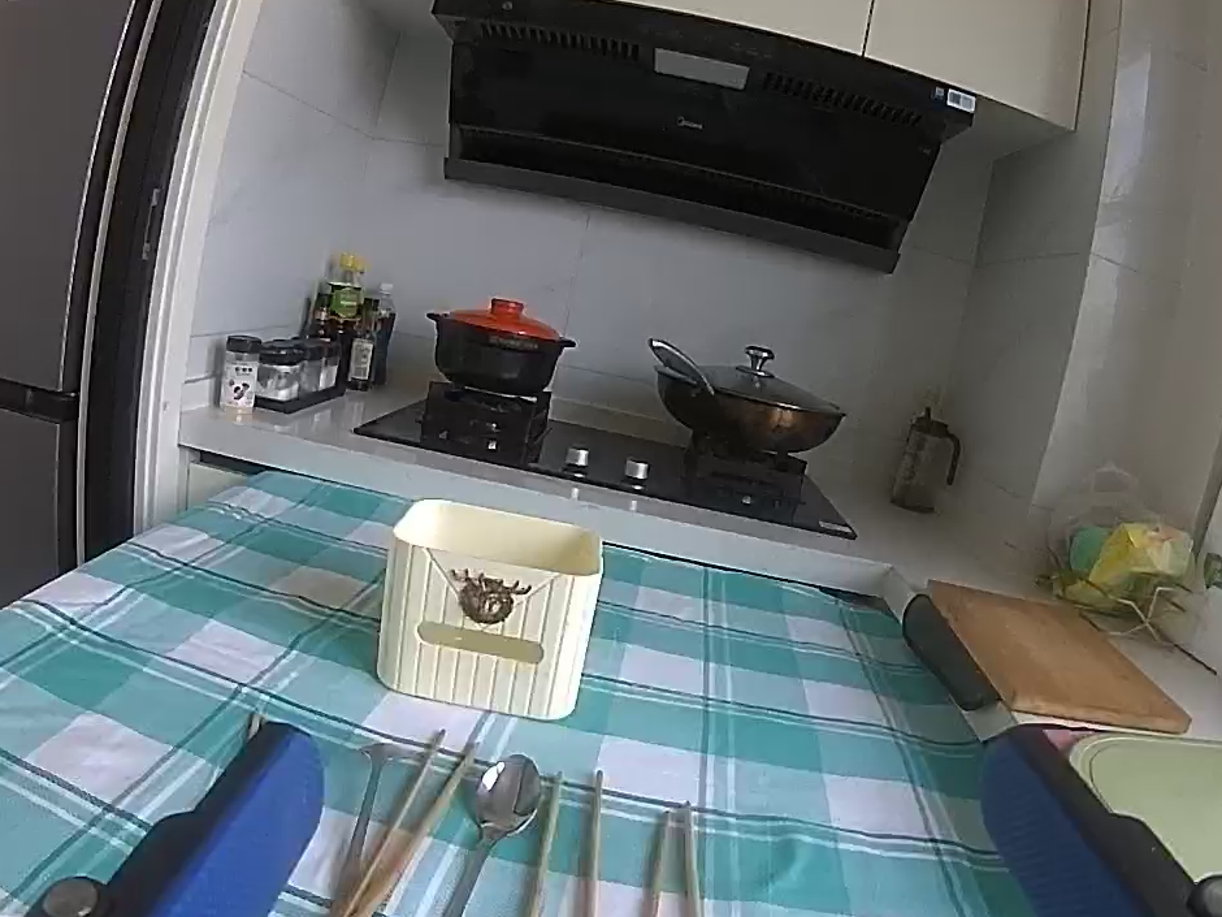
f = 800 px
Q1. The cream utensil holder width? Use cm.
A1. It's about 15.7cm across.

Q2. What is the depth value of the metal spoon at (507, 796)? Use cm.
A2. About 47.7cm from the camera.

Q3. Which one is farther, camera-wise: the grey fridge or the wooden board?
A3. The grey fridge.

